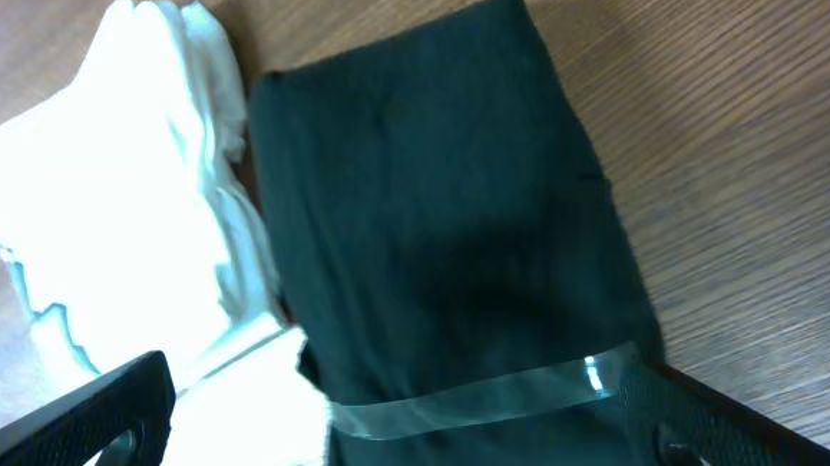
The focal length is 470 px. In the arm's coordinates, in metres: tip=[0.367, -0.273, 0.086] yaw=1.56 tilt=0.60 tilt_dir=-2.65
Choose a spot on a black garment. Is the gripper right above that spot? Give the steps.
Black garment: pixel (460, 278)
Going straight down, the gripper lands at: (449, 340)
Gap right in the picture ≈ 0.003 m
Gap up in the picture ≈ 0.018 m
Picture right, in the arm's axes = (cos(yaw), sin(yaw)) = (cos(1.56), sin(1.56)) = (0.011, 1.000)
Picture up, in the arm's axes = (-sin(yaw), cos(yaw)) = (-1.000, 0.011)
Move = gap right · picture right + gap up · picture up = 0.003 · (0.011, 1.000) + 0.018 · (-1.000, 0.011) = (-0.018, 0.003) m
Goal = tip + move = (0.367, -0.273) + (-0.018, 0.003) = (0.349, -0.270) m
Distance to move = √((-0.018)² + 0.003²) = 0.018 m
Lined up (within 0.02 m)? 0.018 < 0.02, so yes
